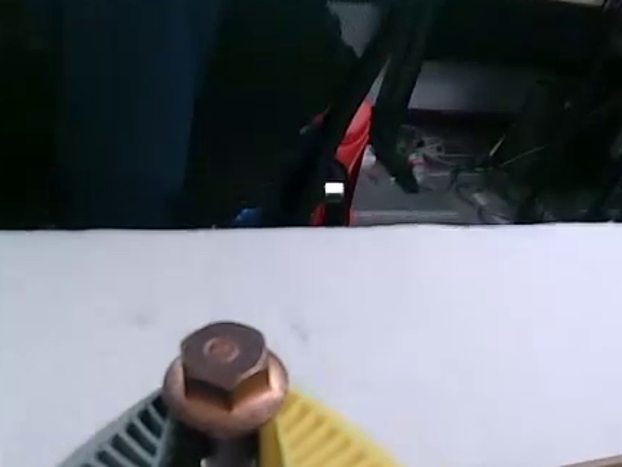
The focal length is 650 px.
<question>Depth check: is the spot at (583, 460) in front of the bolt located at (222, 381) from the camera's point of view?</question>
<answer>no</answer>
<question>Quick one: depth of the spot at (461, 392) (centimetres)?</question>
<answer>approximately 45.6 cm</answer>
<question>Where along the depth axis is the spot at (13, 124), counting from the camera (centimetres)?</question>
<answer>approximately 63.4 cm</answer>
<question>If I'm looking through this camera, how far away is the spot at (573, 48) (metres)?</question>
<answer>approximately 2.324 m</answer>
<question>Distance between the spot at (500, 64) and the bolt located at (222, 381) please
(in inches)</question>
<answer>approximately 102.0 in</answer>
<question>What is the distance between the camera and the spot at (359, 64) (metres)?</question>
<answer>approximately 0.759 m</answer>
